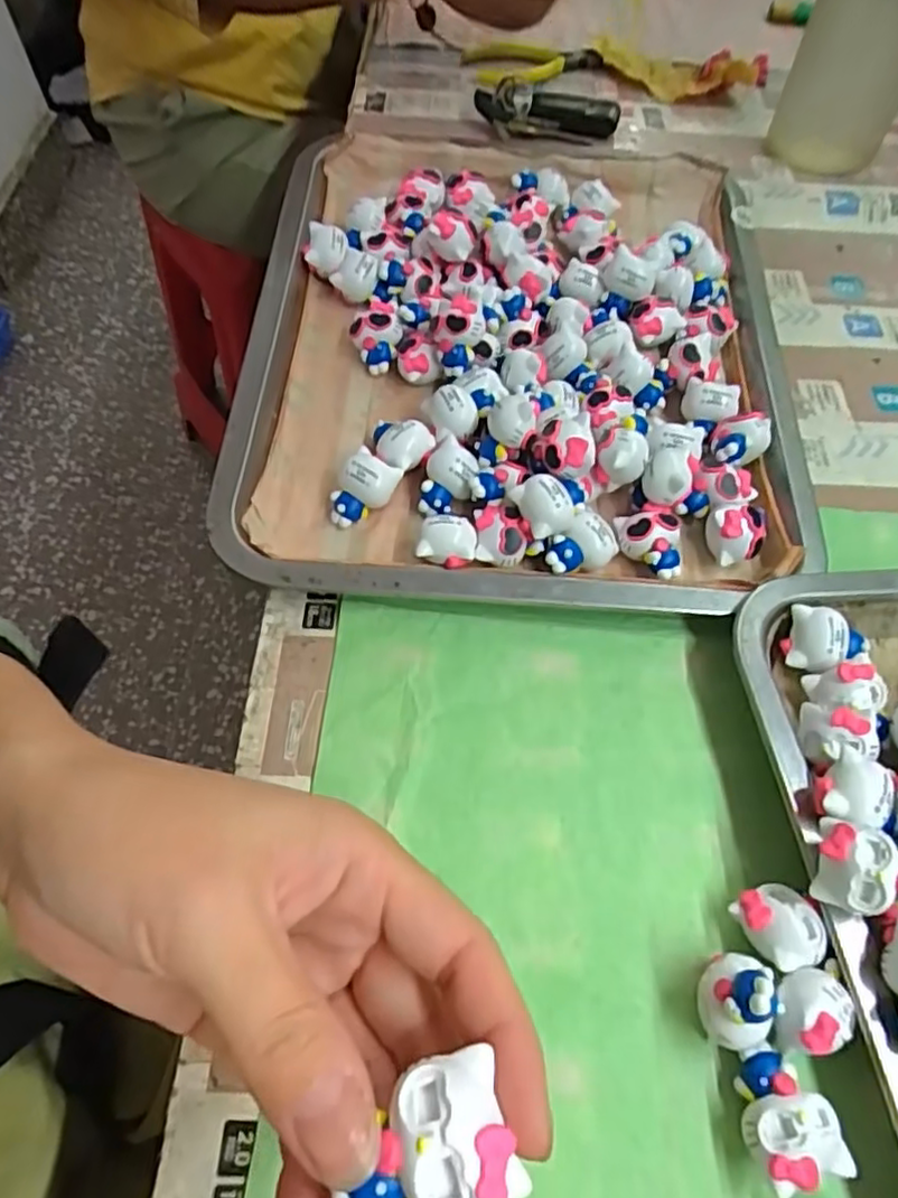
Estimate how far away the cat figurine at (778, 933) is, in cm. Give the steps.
Opposite edges: (760, 885), (813, 967)
Physical span ≈ 3.1 cm
Apparent span = √((813 − 760)² + (967 − 885)²) = 98 px
Focal length ≈ 720 px
Depth = focal length × physical span ÷ apparent span = 720 × 3.1 ÷ 98 = 22.8 cm
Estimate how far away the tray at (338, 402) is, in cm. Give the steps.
Opposite edges: (205, 509), (813, 509)
Physical span ≈ 31.1 cm
Apparent span = 813 − 205 = 608 px
Depth = focal length × physical span ÷ apparent span = 720 × 31.1 ÷ 608 = 36.8 cm
